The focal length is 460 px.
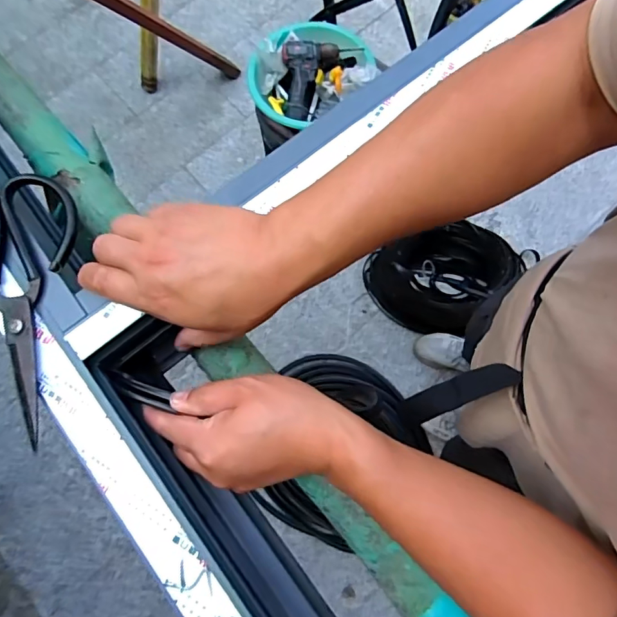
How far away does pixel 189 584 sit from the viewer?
0.339 m

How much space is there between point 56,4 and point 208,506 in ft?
7.771

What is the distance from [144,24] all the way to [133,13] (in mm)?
48

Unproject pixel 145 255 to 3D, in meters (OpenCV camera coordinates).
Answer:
(-0.118, -0.041, 0.359)

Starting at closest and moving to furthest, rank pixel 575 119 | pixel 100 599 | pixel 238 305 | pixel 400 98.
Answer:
1. pixel 575 119
2. pixel 238 305
3. pixel 400 98
4. pixel 100 599

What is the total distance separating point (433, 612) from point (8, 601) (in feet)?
5.019

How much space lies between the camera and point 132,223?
0.380m

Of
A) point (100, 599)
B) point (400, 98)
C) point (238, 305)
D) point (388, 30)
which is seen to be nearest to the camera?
point (238, 305)

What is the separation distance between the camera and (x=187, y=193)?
1728 millimetres

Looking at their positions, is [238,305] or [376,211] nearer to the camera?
[376,211]

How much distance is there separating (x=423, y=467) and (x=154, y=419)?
215 mm

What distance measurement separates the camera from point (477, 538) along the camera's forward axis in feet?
1.049

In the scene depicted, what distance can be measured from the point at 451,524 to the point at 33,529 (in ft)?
5.150

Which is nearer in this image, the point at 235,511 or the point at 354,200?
the point at 354,200

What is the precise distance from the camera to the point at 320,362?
1493mm

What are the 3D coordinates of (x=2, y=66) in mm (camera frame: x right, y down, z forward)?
(-351, -285, 575)

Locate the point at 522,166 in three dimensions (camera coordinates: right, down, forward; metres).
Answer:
(0.145, -0.096, 0.292)

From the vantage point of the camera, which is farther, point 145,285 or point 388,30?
point 388,30

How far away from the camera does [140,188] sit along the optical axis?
5.741 ft

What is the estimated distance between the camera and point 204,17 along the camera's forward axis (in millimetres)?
1906

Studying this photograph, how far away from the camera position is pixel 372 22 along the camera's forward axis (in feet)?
5.902

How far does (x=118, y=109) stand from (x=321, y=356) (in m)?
1.237

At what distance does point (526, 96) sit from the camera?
26.8 cm
